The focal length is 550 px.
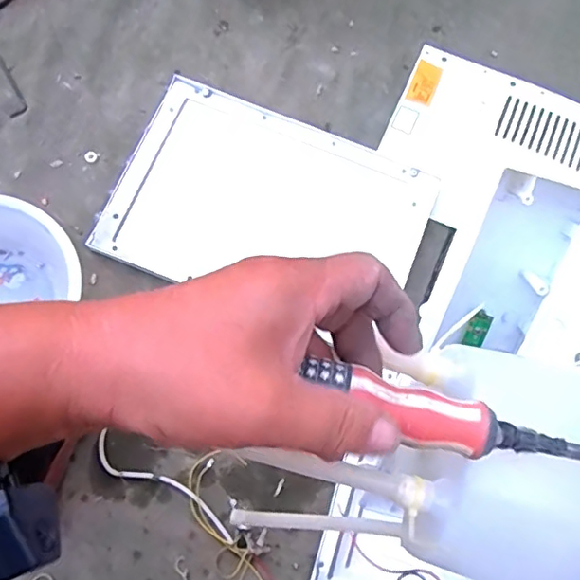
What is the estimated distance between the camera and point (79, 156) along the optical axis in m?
0.823

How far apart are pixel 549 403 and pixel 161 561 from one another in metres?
0.578

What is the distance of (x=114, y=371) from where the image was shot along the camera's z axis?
19.1 cm

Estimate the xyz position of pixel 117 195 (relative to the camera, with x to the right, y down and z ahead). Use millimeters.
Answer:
(-247, -135, 786)

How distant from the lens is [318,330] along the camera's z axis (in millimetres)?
274

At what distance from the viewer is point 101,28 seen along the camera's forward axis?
2.857 feet

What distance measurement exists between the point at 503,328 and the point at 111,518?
21.35 inches

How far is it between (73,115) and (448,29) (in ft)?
2.016

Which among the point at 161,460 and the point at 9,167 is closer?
the point at 161,460

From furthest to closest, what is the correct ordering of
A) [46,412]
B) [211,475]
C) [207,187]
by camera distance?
[207,187], [211,475], [46,412]

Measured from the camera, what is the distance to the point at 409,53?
889mm

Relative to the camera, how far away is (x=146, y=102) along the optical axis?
832 millimetres

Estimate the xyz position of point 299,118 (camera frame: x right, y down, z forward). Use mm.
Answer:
(15, -261, 841)

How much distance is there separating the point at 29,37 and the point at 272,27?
0.381 m

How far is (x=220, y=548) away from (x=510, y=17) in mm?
937

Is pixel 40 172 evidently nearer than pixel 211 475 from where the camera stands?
No

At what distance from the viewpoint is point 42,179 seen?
820 mm

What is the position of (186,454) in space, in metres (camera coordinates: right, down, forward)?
(-0.137, 0.216, 0.725)

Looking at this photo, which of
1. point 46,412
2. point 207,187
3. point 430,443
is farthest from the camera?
point 207,187

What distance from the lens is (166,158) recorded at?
2.632ft

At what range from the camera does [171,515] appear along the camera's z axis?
2.306 feet

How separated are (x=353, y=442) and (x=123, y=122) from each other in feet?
2.462

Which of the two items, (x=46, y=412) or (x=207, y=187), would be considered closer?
(x=46, y=412)
